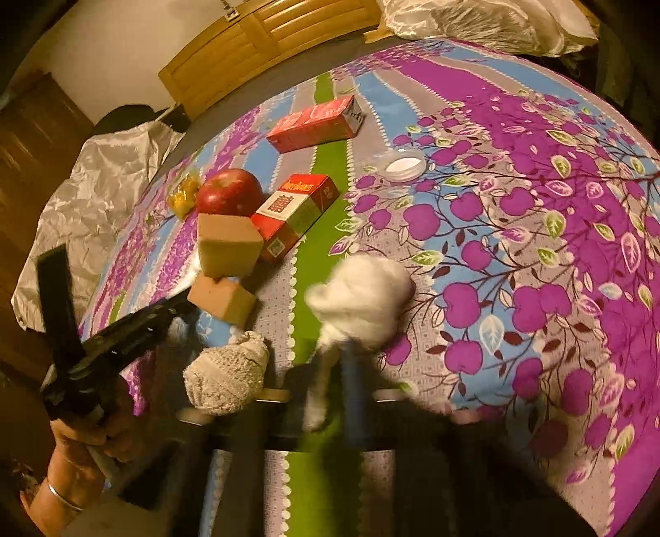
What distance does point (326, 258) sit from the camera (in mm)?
177

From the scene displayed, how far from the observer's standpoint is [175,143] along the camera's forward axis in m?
1.140

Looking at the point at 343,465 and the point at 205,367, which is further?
the point at 205,367

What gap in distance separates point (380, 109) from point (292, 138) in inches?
4.87

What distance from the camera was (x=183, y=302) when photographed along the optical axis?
196 millimetres

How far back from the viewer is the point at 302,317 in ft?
0.534

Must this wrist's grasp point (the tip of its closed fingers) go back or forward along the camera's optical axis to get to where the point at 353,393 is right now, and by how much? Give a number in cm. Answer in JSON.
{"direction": "back", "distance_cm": 4.4}

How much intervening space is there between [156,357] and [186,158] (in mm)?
793

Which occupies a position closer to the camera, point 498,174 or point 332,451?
point 332,451

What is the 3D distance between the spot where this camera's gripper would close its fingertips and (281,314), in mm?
56

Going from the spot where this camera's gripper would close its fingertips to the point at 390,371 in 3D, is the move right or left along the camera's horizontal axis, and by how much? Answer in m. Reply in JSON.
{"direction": "right", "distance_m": 0.030}

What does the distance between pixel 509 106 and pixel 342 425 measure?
31.9cm

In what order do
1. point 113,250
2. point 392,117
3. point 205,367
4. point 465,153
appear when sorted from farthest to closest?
point 113,250, point 392,117, point 465,153, point 205,367

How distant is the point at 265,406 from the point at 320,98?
521mm

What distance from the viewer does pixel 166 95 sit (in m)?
1.159

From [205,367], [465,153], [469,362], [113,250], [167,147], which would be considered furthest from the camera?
[167,147]

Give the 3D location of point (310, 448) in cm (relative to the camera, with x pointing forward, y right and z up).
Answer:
(11.7, -1.0, -9.1)

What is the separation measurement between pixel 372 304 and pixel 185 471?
102mm

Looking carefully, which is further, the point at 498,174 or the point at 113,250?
the point at 113,250

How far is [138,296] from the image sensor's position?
0.321 meters

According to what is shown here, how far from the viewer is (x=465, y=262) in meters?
0.128

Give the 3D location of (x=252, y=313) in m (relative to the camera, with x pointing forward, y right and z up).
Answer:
(0.184, -0.058, -0.024)

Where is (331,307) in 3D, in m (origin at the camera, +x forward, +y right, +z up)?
(0.124, 0.001, -0.013)

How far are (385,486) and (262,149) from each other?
0.453 metres

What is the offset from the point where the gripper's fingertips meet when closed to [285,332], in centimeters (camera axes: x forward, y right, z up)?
(3.4, -3.0, 0.3)

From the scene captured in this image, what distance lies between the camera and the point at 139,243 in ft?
1.587

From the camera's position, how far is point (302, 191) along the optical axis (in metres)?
0.203
